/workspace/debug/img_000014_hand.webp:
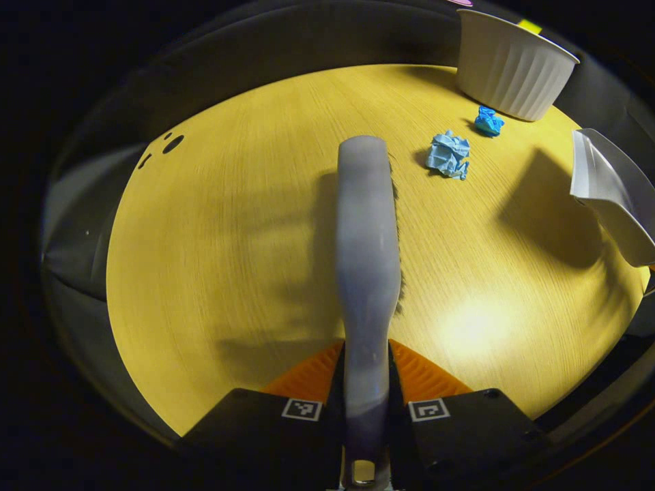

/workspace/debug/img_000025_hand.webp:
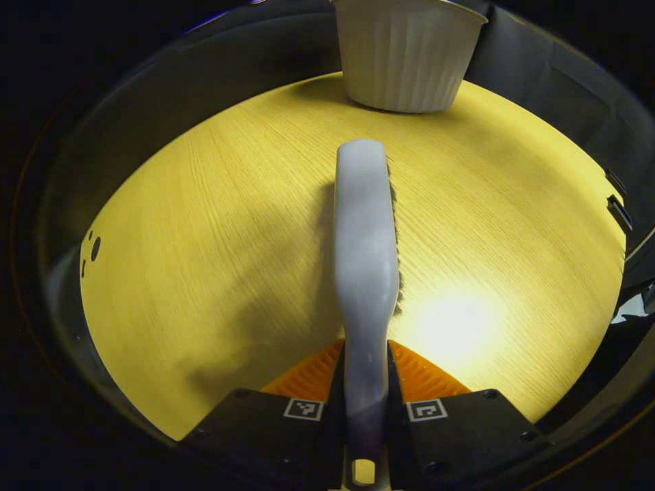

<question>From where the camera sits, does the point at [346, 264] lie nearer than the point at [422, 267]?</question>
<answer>yes</answer>
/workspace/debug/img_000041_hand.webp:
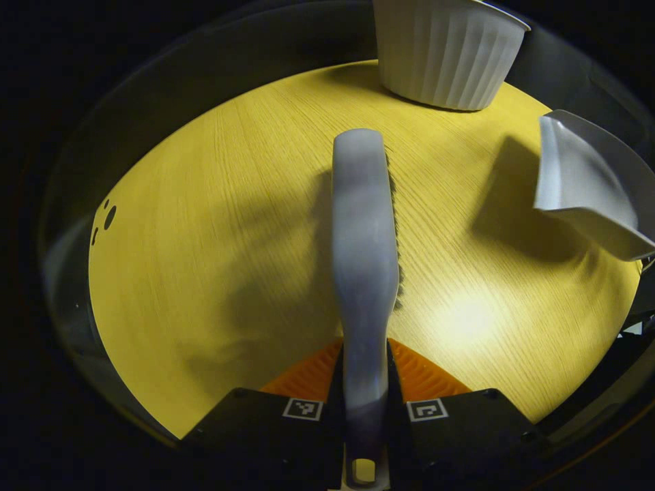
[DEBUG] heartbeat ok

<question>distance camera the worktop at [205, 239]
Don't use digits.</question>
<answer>six inches</answer>
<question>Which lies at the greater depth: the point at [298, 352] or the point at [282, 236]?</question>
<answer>the point at [282, 236]</answer>
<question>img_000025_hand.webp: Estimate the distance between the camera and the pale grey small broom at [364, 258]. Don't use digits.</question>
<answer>four inches</answer>
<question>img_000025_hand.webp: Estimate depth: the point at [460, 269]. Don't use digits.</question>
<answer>five inches</answer>
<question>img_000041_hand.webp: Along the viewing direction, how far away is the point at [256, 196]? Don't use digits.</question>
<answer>six inches</answer>
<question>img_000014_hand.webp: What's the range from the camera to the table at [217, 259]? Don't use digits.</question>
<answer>eight inches</answer>
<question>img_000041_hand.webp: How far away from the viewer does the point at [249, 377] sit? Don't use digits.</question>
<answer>four inches</answer>
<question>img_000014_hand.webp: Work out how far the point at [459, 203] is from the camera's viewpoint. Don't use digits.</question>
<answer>seven inches</answer>
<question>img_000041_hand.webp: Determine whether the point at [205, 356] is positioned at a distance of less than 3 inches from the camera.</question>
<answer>no</answer>
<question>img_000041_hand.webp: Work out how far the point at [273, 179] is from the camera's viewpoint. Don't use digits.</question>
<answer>six inches</answer>
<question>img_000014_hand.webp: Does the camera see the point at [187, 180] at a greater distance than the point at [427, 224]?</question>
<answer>yes</answer>
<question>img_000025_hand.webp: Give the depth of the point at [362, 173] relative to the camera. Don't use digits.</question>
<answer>five inches</answer>
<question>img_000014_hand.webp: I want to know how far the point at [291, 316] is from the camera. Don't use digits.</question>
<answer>six inches</answer>
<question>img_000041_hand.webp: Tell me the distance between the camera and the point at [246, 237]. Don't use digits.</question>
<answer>six inches</answer>
